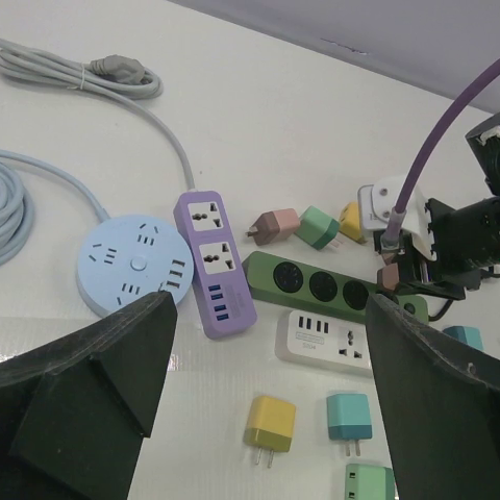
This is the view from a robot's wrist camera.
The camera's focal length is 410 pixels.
With pixel rows counted downward from the top edge, which has the larger row number, the round blue socket or the white power strip?
the white power strip

Which side edge of the image is the round blue socket not close to, right or left?
right

If a pointer landed on the yellow plug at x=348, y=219 when it was meant for the round blue socket, which direction would correct it, right or left?
left

Would a line sliding down from the top of the photo reach the white power strip before the yellow plug?
no

Is the yellow plug lost if only the left half of the frame is kept?
yes

